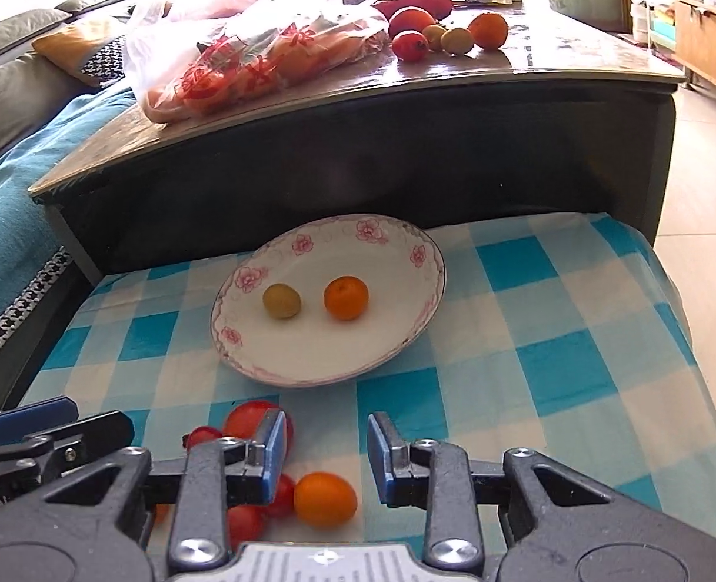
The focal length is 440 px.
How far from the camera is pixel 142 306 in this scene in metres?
0.422

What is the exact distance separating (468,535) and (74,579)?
5.9cm

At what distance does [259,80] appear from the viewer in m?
0.337

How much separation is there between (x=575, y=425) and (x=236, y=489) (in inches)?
8.59

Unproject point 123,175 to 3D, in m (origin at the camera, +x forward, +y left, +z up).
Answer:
(0.372, 0.225, 0.116)

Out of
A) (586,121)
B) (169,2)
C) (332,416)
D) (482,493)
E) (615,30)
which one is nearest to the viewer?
(482,493)

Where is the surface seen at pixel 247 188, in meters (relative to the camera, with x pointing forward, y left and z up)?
(0.388, 0.100, 0.096)

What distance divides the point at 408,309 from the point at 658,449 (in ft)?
0.666

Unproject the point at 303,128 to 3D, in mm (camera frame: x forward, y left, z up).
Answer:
(338, 42, 132)

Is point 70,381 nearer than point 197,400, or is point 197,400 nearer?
point 197,400

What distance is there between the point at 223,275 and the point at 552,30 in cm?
45.1

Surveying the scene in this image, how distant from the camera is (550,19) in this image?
0.454m

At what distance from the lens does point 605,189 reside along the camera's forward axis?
0.353 m

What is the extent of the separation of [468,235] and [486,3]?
0.504 m

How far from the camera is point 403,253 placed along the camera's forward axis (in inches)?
14.27

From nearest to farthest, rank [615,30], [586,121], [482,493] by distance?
[482,493] < [586,121] < [615,30]

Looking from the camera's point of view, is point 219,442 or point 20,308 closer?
point 219,442

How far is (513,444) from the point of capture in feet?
0.785

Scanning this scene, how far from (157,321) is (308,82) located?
0.876ft

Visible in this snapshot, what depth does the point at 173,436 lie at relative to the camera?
29.7 centimetres

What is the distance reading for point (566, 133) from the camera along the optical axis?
322 mm

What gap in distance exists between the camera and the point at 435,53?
1.163 feet

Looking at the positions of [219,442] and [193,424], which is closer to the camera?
[219,442]
